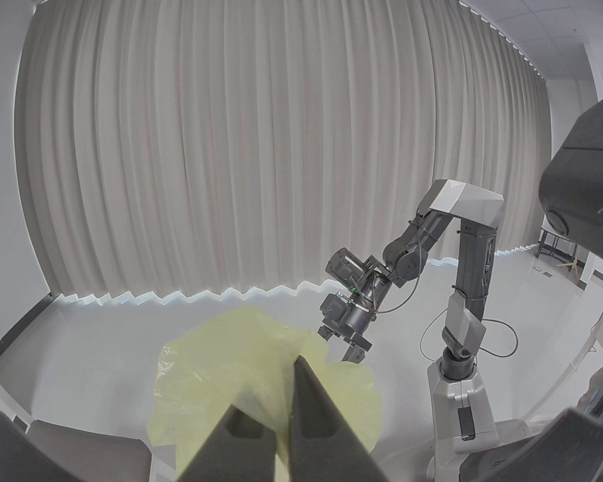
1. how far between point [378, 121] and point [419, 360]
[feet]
4.8 feet.
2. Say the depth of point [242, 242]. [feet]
4.5 feet.
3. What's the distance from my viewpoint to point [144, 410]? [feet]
1.9 feet.
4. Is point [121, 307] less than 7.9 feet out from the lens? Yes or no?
Yes.
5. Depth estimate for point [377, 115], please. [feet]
4.0 feet.
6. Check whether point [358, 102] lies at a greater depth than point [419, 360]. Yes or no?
Yes.
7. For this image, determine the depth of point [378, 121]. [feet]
4.1 feet.
